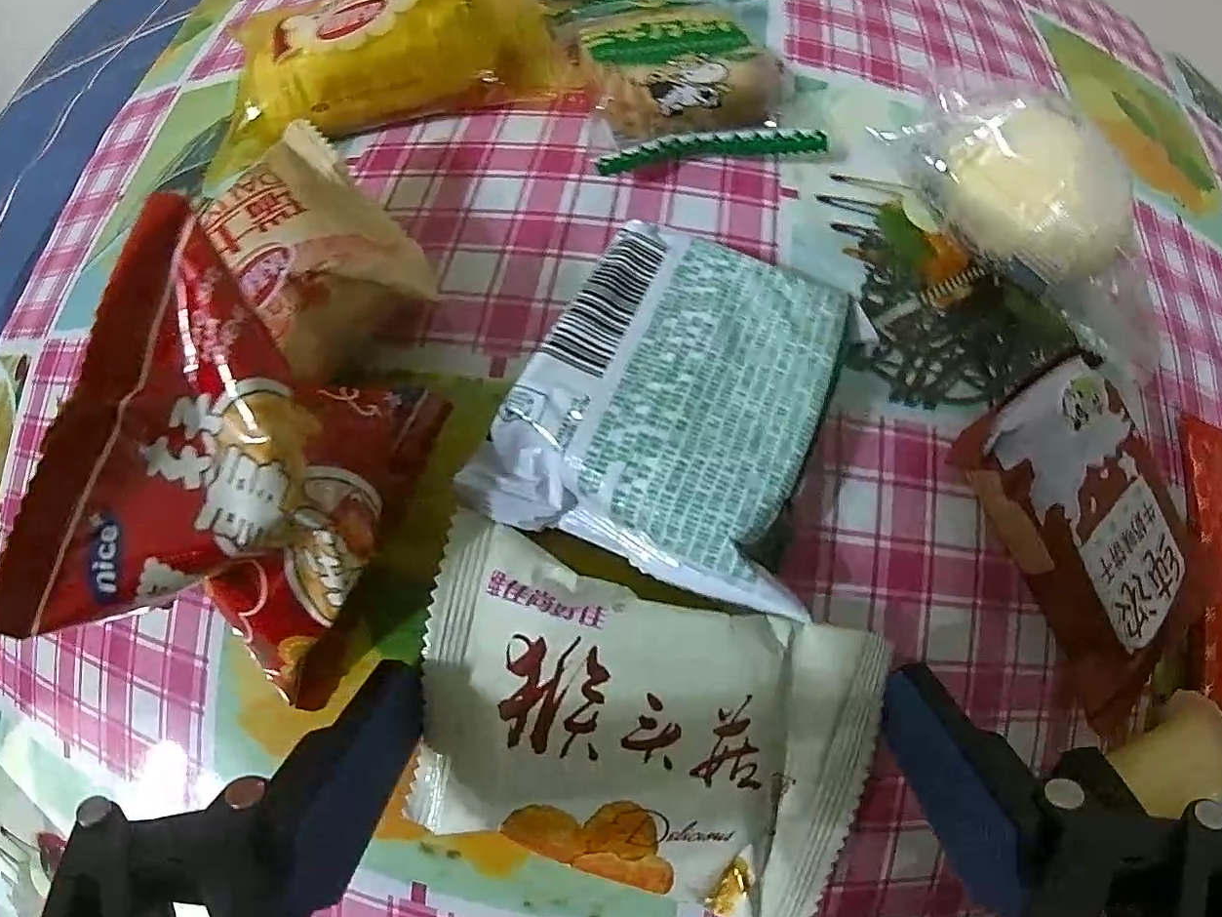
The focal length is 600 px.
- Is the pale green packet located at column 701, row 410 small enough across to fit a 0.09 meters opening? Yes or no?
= yes
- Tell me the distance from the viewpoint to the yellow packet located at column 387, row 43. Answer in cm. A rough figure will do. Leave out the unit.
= 11
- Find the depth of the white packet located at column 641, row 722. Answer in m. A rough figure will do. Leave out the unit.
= 0.10
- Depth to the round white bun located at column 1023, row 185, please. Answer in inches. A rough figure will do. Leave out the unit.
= 4
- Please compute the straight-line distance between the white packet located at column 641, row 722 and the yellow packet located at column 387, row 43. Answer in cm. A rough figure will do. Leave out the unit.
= 17
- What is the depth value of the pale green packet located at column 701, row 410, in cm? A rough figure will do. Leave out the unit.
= 10
